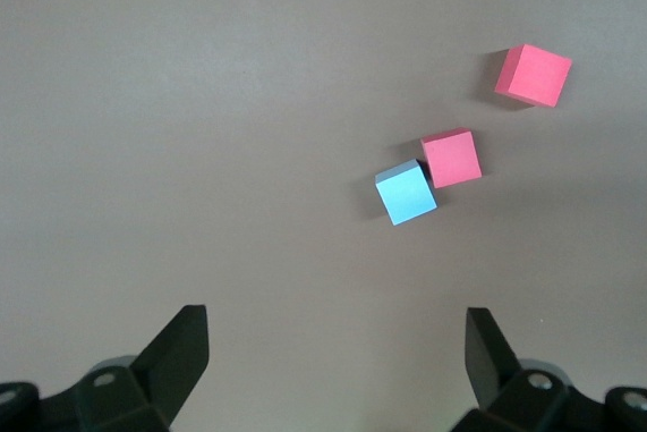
- gripper to the red cube @ (451, 158) move?? left right up down fwd back
Answer in a sentence.
- Using the gripper's own axes, the move from the fingertips to the red cube @ (451, 158) is 11.9 centimetres right, 3.9 centimetres up and 38.9 centimetres forward.
- Measure the sideways offset of the loose light blue cube @ (406, 195) from the jaws. Answer in a sentence.
- The lateral move that lines the hand up with the loose light blue cube @ (406, 195) is 6.3 centimetres right.
- How far ahead of the fingertips is the loose light blue cube @ (406, 195), measured along the gripper's pointing direction? Answer in a sentence.
- Ignoring sideways offset, the loose light blue cube @ (406, 195) is ahead of the fingertips along the approach axis by 39.3 centimetres.
